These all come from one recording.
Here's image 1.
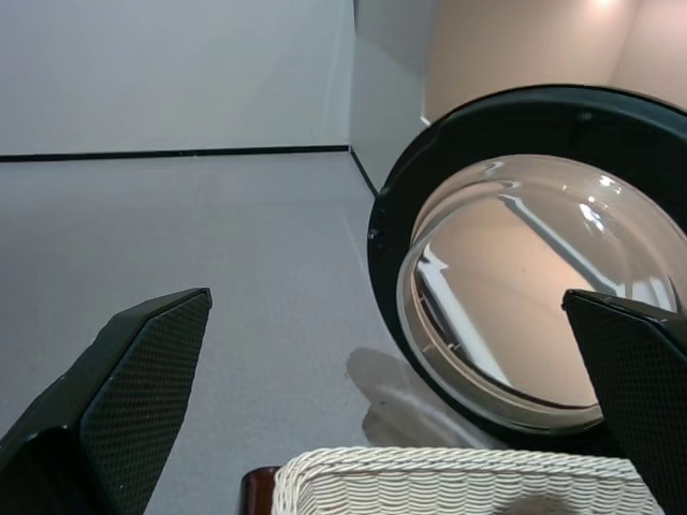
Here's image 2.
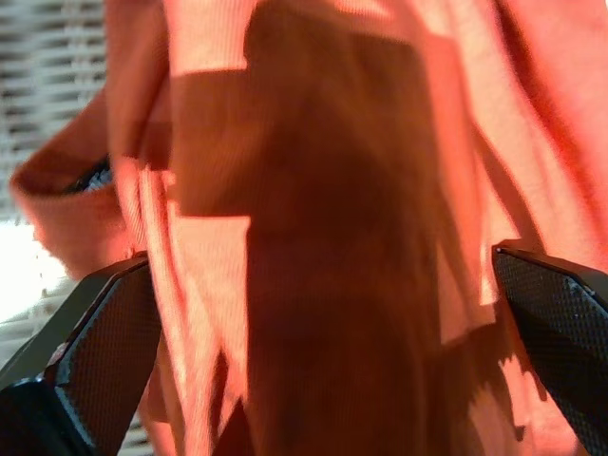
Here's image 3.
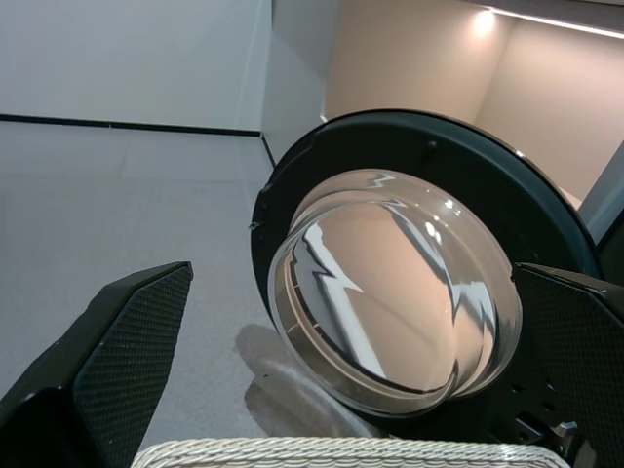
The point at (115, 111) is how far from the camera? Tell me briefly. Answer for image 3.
It's roughly 155.3 cm from the lens.

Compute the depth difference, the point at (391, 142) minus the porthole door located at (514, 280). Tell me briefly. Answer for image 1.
Estimated 85.6 cm.

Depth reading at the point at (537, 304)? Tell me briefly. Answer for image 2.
I'd say 8.7 cm.

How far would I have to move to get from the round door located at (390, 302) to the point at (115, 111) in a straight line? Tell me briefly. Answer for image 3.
Around 156.4 cm, point to point.

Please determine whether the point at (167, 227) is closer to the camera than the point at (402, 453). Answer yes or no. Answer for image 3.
no

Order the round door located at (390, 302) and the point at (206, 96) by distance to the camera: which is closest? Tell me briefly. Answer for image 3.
The round door located at (390, 302), by the look of it.

